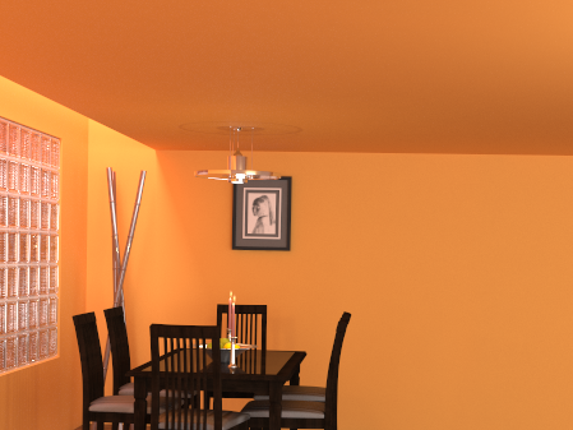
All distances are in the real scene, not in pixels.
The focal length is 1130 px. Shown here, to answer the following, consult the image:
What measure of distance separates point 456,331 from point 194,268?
1.65 metres

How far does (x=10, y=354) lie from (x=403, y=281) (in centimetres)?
246

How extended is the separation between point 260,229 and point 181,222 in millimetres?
496

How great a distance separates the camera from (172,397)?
4.48 m

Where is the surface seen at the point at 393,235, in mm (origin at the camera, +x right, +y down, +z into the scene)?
(654, 126, 6909)

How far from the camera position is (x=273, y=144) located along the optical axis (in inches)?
258

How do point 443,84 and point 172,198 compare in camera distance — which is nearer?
point 443,84

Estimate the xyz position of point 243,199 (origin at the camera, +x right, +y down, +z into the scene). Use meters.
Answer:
(-0.27, -0.09, 6.97)

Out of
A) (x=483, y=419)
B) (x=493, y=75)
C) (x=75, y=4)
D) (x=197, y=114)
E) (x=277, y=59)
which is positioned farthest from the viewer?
(x=483, y=419)

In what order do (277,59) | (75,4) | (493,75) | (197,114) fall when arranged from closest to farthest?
(75,4)
(277,59)
(493,75)
(197,114)

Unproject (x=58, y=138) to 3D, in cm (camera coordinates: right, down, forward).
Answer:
(-129, -43, 646)

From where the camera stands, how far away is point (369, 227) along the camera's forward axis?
6.93 m

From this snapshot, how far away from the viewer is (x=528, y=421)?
22.3ft

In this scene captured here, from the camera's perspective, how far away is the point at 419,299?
6886mm

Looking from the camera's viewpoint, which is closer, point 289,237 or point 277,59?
point 277,59

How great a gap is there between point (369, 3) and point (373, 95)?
1.61 metres

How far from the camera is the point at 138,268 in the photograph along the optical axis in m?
7.03

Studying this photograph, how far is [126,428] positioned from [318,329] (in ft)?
5.15

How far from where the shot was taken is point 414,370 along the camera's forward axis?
6871 mm

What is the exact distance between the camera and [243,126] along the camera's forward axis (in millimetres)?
5667

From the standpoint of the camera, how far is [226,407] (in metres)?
6.95

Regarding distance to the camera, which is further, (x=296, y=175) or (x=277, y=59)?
(x=296, y=175)

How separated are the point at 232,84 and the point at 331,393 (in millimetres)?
1463
